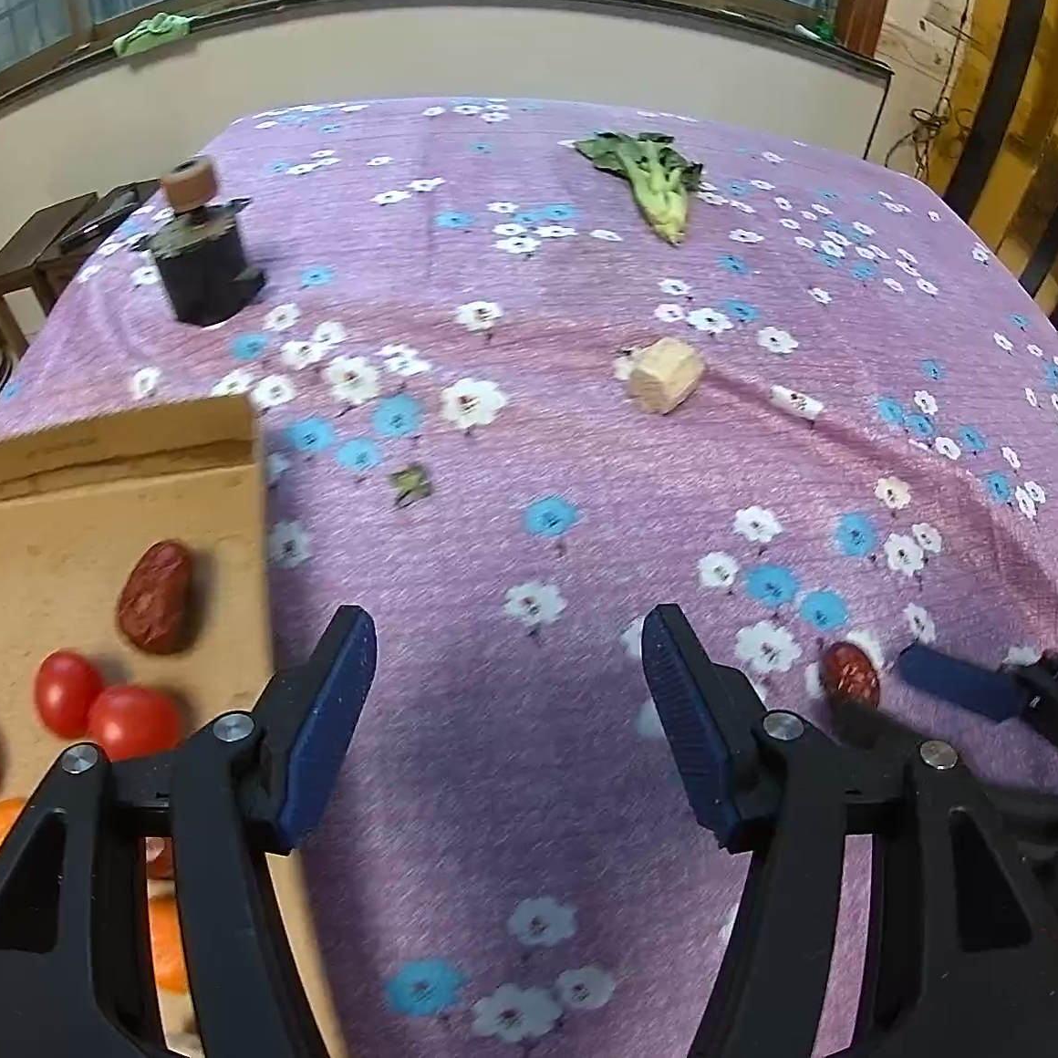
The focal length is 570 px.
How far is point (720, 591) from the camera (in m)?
0.206
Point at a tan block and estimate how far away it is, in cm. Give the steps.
Location: (669, 368)
Edges: (641, 352), (686, 397)
Apparent size = sqrt((686 - 641)**2 + (397 - 352)**2) = 64 px
True size ~ 2.9 cm
Depth = focal length * true size / apparent size = 570 * 2.9 / 64 = 25.8 cm
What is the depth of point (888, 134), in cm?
101.9
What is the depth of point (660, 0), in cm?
84.7
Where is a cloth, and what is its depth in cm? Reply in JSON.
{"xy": [517, 878], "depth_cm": 14.3}
